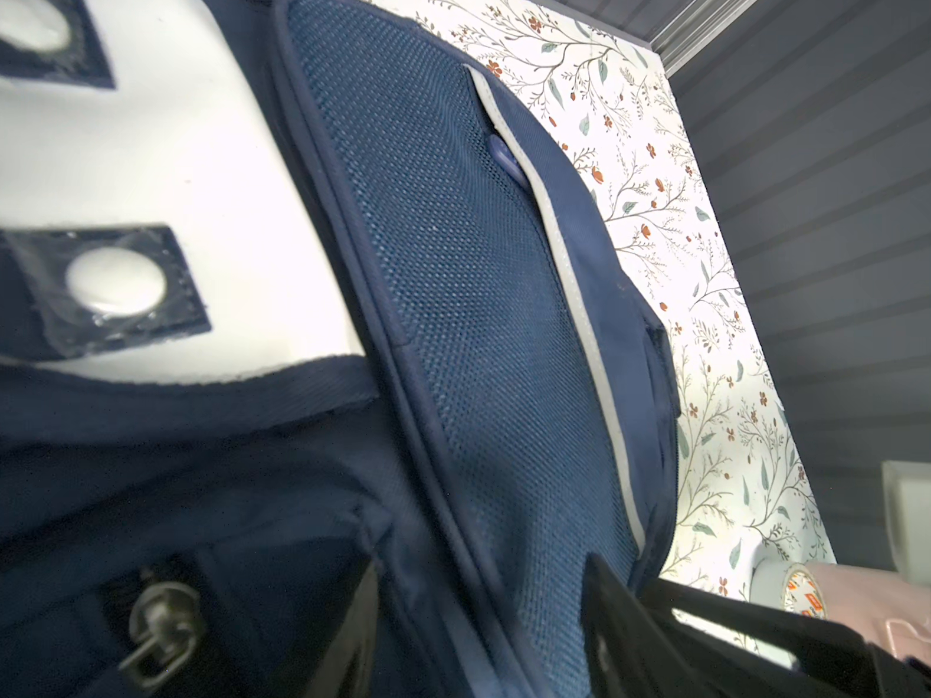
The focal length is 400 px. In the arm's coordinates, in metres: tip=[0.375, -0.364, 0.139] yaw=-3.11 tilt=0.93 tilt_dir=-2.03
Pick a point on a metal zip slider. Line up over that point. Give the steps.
Metal zip slider: at (167, 625)
Spot straight below the gripper: (466, 578)
Gap right in the image ≈ -0.058 m
Gap up in the image ≈ -0.001 m
Image right, in the arm's axes = (cos(yaw), sin(yaw)) = (cos(-3.11), sin(-3.11)) = (-1.000, -0.032)
Image up, in the arm's axes = (-sin(yaw), cos(yaw)) = (0.032, -1.000)
Move = gap right × image right + gap up × image up = -0.058 × (-1.000, -0.032) + (-0.001) × (0.032, -1.000) = (0.058, 0.003) m
Goal = tip + move = (0.375, -0.364) + (0.058, 0.003) = (0.433, -0.361) m
Length of the move = √(0.058² + 0.003²) = 0.058 m
Lined up before moving (within 0.02 m)? 0.058 ≥ 0.02, so no
